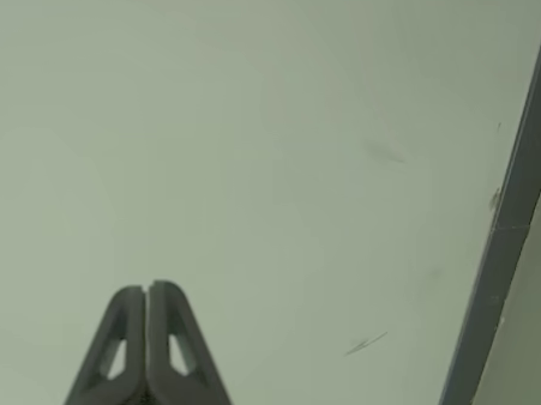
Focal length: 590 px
Operator: Guess how far the point at (x=101, y=85) is from the lens. Use cm.
Robot: about 51.2 centimetres
Operator: please estimate depth for the point at (x=539, y=257)
Use cm.
Robot: about 70.8 centimetres
Operator: Where along the depth axis is the point at (x=520, y=233), counting from the camera? Use cm.
Robot: about 72.4 centimetres
